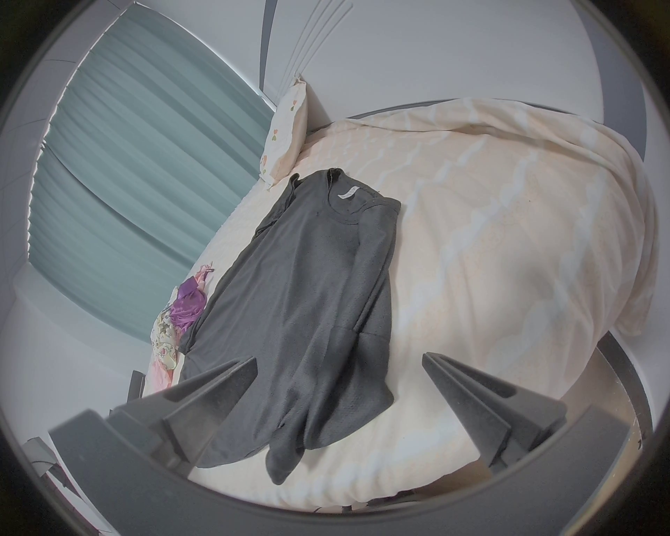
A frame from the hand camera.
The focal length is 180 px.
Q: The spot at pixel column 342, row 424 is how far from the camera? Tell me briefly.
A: The spot at pixel column 342, row 424 sits about 9.8cm away.
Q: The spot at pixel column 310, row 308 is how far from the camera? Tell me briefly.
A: The spot at pixel column 310, row 308 sits about 18.5cm away.
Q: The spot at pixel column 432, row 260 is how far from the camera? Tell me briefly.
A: The spot at pixel column 432, row 260 sits about 12.9cm away.
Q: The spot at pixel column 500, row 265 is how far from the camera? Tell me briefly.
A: The spot at pixel column 500, row 265 sits about 9.4cm away.
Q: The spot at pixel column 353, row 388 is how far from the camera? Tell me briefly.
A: The spot at pixel column 353, row 388 sits about 11.0cm away.
